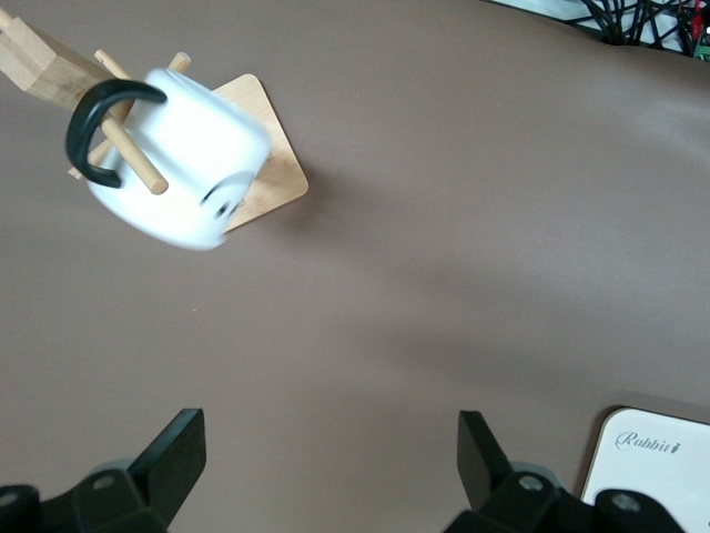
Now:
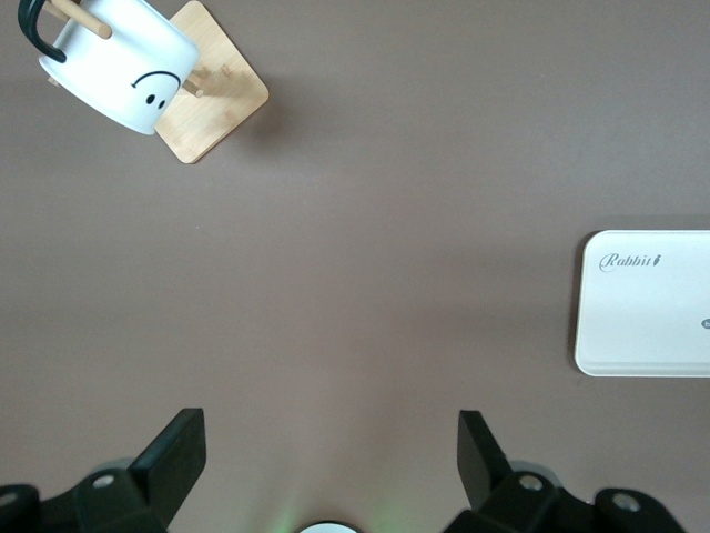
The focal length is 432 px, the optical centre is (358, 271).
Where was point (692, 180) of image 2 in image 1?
out of view
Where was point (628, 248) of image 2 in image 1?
[649, 430]
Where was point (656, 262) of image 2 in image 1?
[674, 450]
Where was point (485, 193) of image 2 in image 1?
[513, 342]
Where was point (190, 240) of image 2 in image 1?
[183, 322]
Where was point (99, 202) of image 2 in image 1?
[90, 259]
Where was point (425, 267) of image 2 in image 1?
[434, 405]
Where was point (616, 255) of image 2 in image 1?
[634, 435]
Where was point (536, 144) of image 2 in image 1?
[576, 304]
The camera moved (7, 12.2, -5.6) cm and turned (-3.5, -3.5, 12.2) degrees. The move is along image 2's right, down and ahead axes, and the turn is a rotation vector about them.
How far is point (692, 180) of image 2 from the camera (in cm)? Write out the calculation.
Match in image 1: out of view, so can't triangulate
Depth by eye ≈ 60.3 cm
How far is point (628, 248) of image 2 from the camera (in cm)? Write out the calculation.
Match in image 1: (649, 430)
Lens distortion: small
With the camera's turn undone = (649, 430) rotated by (3.5, 3.5, -12.2) degrees = (709, 338)
Parallax in y = 338 − 248 = 90 px
Pixels from centre = 338 − 271 = 67 px
Depth = (focal length × move down − pixels from centre × move ahead) ÷ parallax = (432 × 12.2 − 67 × (-5.6)) ÷ 90 = (5270.4 − (-375.2)) ÷ 90 = 5645.6 ÷ 90 = 62.7 cm
